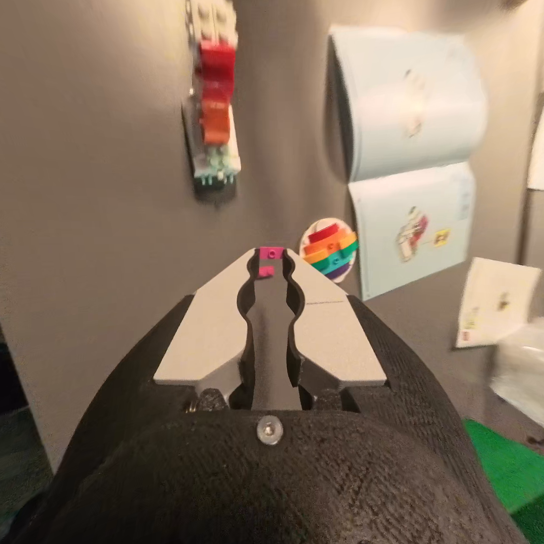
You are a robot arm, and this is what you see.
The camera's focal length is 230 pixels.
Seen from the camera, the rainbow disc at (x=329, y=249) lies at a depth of 21cm.
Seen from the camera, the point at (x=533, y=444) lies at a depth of 47cm.
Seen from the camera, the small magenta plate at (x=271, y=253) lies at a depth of 15cm.
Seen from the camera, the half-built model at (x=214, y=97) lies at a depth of 13cm.
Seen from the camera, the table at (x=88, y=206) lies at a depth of 15cm.
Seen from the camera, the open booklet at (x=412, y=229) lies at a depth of 25cm.
